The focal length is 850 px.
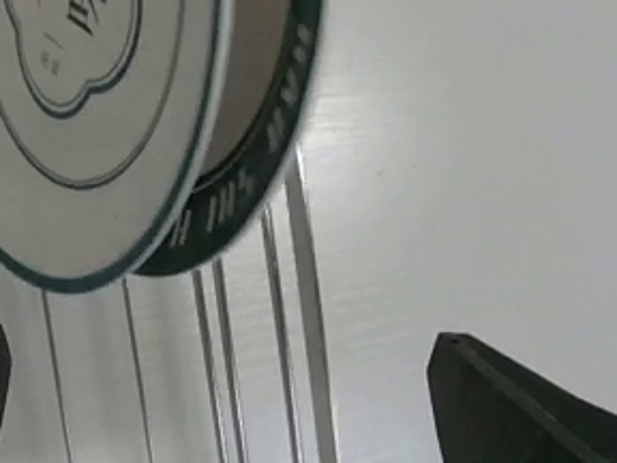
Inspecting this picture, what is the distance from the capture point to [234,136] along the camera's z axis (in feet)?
0.668

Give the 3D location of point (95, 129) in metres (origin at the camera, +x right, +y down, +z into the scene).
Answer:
(-0.058, -0.028, 0.224)

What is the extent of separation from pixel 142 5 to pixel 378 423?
0.237 meters

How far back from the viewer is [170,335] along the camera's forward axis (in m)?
0.342

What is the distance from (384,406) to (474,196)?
10.3 cm

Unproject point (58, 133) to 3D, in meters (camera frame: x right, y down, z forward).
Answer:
(-0.072, -0.028, 0.238)

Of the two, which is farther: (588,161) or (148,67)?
(588,161)

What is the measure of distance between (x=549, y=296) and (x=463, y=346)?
0.938ft

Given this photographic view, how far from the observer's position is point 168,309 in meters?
0.341

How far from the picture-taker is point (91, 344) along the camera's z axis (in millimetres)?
330

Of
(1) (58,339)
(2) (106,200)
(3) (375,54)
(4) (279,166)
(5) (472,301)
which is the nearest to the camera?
(4) (279,166)

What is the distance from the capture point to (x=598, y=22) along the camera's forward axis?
41.2 cm

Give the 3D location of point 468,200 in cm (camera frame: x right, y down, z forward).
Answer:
(7.1, -1.4, 39.1)

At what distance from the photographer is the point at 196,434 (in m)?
0.348

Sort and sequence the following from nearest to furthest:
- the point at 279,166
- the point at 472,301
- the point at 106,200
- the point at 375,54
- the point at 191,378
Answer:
the point at 279,166 → the point at 106,200 → the point at 191,378 → the point at 375,54 → the point at 472,301

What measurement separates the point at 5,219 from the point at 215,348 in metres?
0.118

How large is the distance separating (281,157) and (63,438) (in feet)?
0.629

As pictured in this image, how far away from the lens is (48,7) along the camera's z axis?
9.32 inches

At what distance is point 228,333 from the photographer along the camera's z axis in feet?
1.149

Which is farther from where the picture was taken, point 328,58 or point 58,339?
point 328,58

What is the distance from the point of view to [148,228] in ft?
0.670

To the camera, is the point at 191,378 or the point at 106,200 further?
the point at 191,378

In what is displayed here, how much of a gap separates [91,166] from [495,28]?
23.2 centimetres
